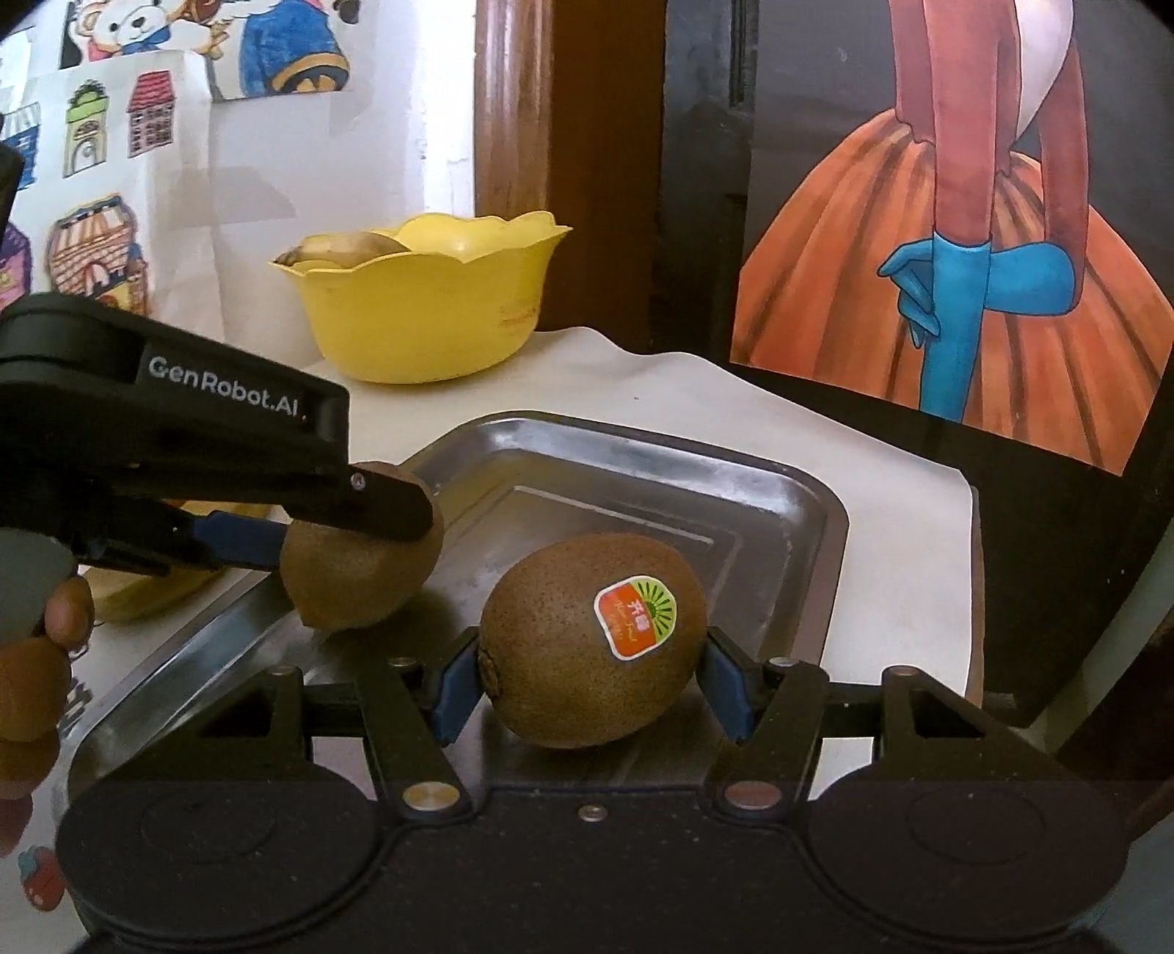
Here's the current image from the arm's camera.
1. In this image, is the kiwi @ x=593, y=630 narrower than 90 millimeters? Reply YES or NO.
YES.
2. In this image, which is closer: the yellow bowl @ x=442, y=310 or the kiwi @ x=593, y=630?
The kiwi.
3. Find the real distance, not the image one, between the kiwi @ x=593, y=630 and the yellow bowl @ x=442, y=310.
25.6 centimeters.
